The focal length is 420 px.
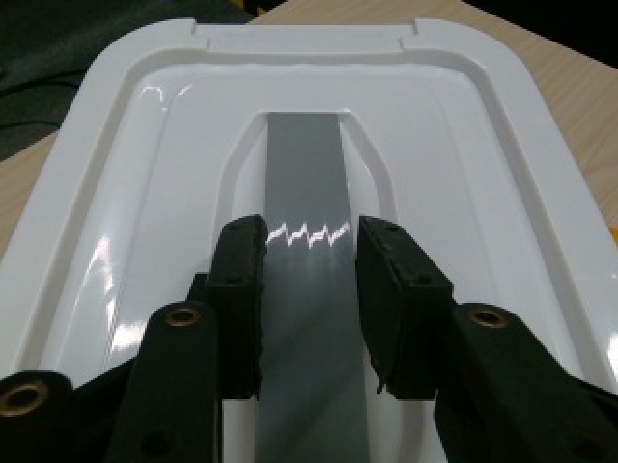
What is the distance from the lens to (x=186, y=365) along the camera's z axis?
0.060 m

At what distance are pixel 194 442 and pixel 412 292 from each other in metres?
0.047

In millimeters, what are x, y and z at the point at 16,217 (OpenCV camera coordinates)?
(-227, -11, 306)

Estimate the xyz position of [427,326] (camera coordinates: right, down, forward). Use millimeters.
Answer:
(22, 18, 81)

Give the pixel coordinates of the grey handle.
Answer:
[306,174]

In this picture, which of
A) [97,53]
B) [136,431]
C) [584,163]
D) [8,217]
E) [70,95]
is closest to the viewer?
[136,431]

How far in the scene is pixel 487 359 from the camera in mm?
65

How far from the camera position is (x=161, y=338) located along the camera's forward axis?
0.215 feet

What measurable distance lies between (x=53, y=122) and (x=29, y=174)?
110.9cm

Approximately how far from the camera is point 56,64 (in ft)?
4.527

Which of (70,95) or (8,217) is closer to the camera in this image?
(8,217)

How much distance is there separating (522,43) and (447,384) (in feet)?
1.513

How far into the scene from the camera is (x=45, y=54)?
1.406m

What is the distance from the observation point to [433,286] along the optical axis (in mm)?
79

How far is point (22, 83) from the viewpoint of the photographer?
132.2 centimetres

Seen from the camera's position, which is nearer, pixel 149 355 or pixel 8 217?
pixel 149 355

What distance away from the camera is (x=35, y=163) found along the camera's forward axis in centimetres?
33.5

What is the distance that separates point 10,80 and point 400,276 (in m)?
1.699
